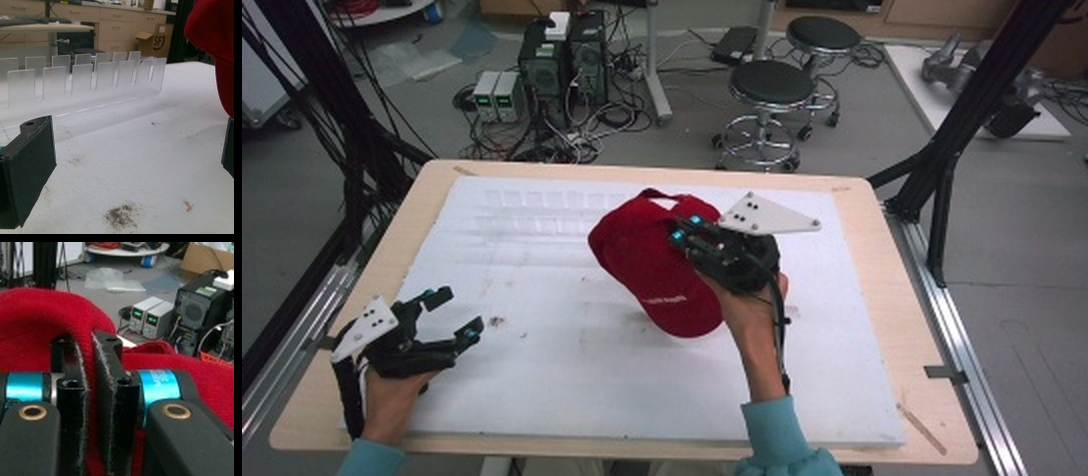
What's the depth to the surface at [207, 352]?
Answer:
72.6 in
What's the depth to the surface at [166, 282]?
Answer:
106.1 in
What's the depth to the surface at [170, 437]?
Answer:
2.5 in
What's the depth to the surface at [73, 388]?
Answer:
3.2 in
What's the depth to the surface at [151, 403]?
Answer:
3.1 in
